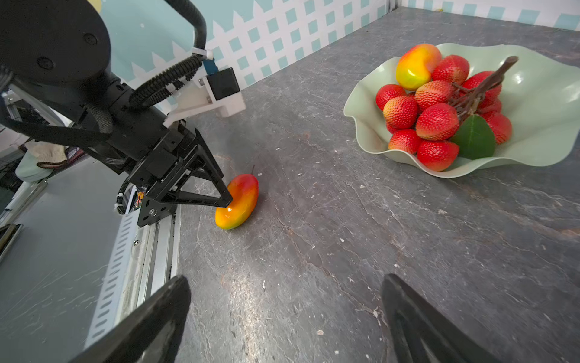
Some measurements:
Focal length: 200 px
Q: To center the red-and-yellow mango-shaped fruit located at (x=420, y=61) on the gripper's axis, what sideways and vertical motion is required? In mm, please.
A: That's 181 mm right and 90 mm up.
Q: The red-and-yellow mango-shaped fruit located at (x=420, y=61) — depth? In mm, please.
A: Around 266 mm.
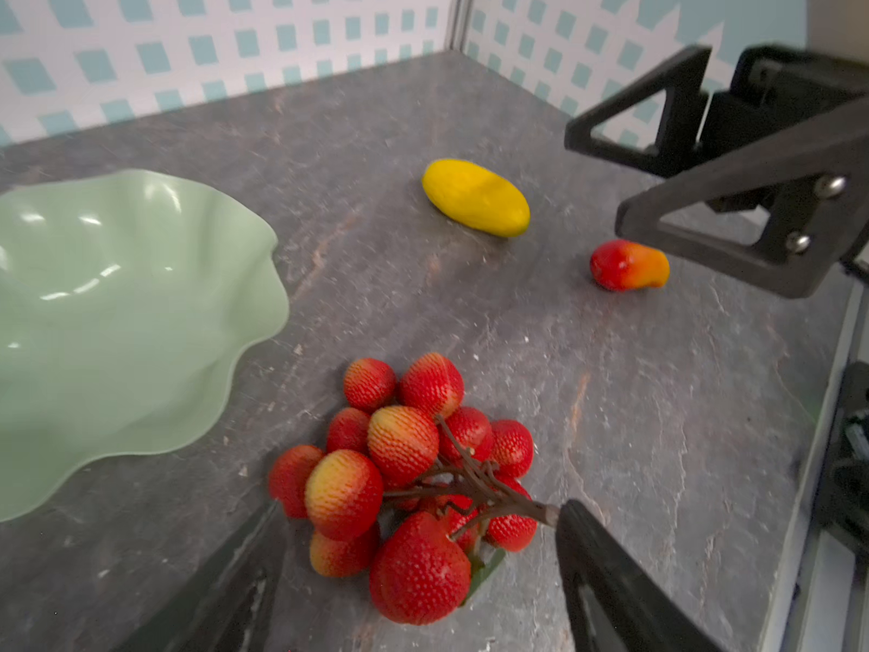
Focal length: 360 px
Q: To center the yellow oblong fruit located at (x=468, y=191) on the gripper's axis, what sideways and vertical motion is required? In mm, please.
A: That's 56 mm right and 26 mm up.
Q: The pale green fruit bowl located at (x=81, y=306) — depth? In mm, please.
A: Around 271 mm.
